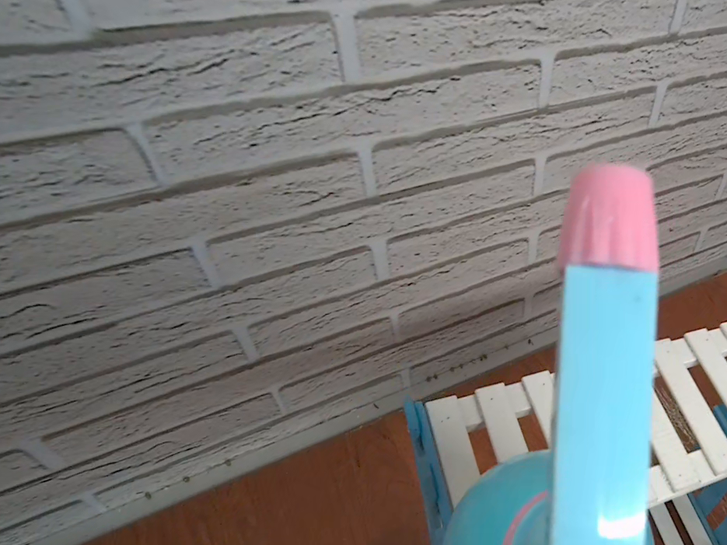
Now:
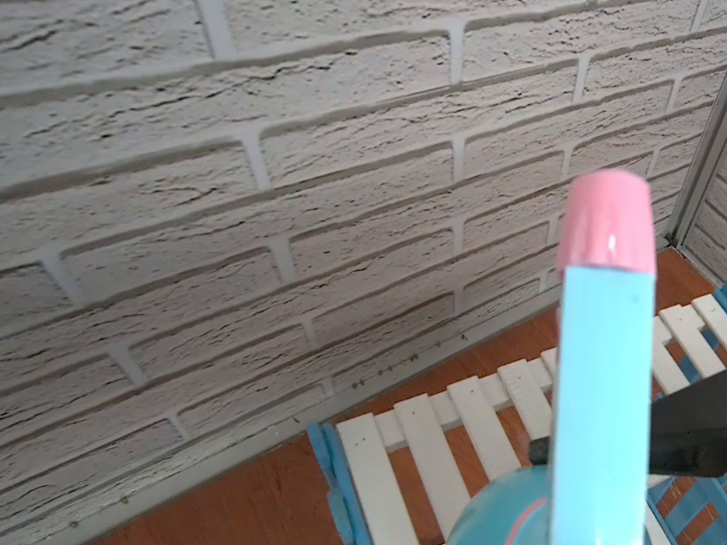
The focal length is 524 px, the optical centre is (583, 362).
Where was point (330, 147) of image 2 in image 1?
[429, 160]
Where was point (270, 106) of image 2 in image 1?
[384, 123]
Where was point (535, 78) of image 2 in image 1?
[615, 103]
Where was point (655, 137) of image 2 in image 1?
[726, 161]
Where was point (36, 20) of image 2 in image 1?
[215, 50]
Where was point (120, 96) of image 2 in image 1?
[268, 112]
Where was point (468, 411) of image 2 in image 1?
[539, 402]
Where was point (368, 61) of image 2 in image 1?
[468, 85]
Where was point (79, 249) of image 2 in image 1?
[221, 239]
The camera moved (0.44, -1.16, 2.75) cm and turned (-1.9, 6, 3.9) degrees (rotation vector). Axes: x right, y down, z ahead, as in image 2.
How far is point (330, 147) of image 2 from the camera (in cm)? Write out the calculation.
Match in image 1: (429, 160)
Lens distortion: small, but non-square pixels can throw off triangulation
Depth by eye ≈ 41.7 cm
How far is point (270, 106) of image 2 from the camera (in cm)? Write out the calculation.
Match in image 1: (384, 123)
Lens distortion: small, but non-square pixels can throw off triangulation
Depth by eye ≈ 36.9 cm
